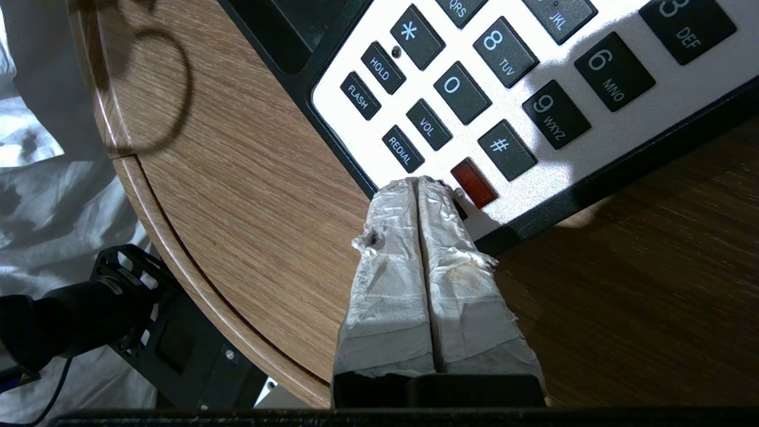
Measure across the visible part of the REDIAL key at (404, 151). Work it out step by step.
Physical size ≈ 1.4 cm
Edge pixels: (388, 132), (417, 167)
Size in the image = √((417 - 388)² + (167 - 132)²) = 45 px
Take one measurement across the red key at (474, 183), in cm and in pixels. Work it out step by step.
Physical size ≈ 1.5 cm
Edge pixels: (459, 163), (489, 203)
Size in the image = √((489 - 459)² + (203 - 163)²) = 50 px
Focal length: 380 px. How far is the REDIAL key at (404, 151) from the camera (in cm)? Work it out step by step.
Distance from the camera = focal length × physical size / size in the image = 380 × 1.4 / 45 = 11.8 cm
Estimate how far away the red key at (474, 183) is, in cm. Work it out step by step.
Distance from the camera = focal length × physical size / size in the image = 380 × 1.5 / 50 = 11.4 cm
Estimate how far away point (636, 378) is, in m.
0.140
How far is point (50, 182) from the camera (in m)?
0.537
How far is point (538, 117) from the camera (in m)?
0.097
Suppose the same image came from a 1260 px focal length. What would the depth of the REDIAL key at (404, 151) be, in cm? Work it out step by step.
Distance from the camera = focal length × physical size / size in the image = 1260 × 1.4 / 45 = 39.2 cm
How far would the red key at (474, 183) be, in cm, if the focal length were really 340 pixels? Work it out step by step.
Distance from the camera = focal length × physical size / size in the image = 340 × 1.5 / 50 = 10.2 cm
